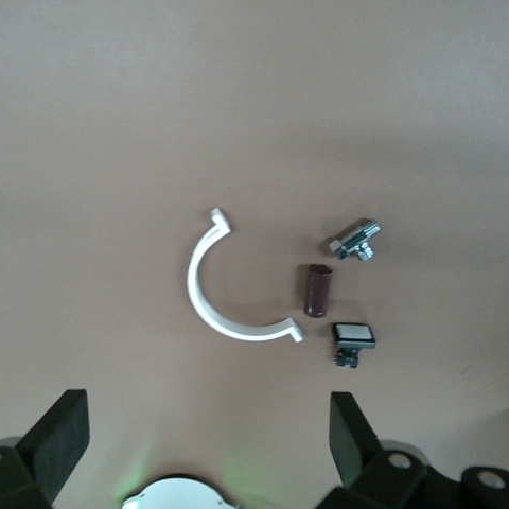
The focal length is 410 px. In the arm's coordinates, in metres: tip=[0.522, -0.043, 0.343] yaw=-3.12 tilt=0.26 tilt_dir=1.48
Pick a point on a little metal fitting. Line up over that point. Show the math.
Little metal fitting: pixel (352, 243)
Where the gripper would land: (233, 213)
Gap right in the image ~ 0.138 m
Gap up in the image ~ -0.033 m
Image right, in the arm's axes = (cos(yaw), sin(yaw)) = (cos(-3.12), sin(-3.12)) = (-1.000, -0.022)
Image up, in the arm's axes = (-sin(yaw), cos(yaw)) = (0.022, -1.000)
Move = gap right * image right + gap up * image up = 0.138 * (-1.000, -0.022) + (-0.033) * (0.022, -1.000) = (-0.139, 0.030) m
Goal = tip + move = (0.522, -0.043) + (-0.139, 0.030) = (0.383, -0.013) m
Length of the move = sqrt((-0.139)**2 + 0.030**2) = 0.142 m
Lined up before moving (within 0.02 m)? 0.142 >= 0.02, so no
